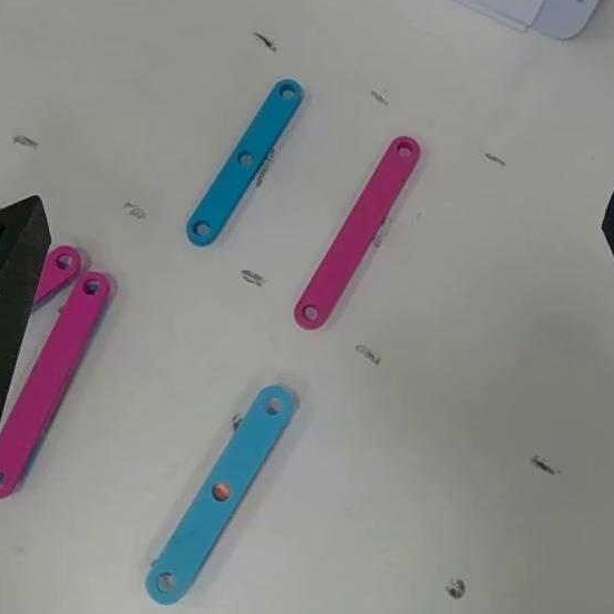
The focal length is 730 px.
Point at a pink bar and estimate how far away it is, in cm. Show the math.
Location: (347, 252)
Endpoints: (303, 328), (412, 138)
Span in the image = √((412 - 303)² + (328 - 138)²) = 219 px
Actual span ≈ 13.0 cm
Distance from the camera = focal length · actual span / span in the image = 730 · 13.0 / 219 = 43.3 cm
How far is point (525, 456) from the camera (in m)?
0.370
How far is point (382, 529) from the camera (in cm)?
36.3
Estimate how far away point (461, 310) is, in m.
0.398
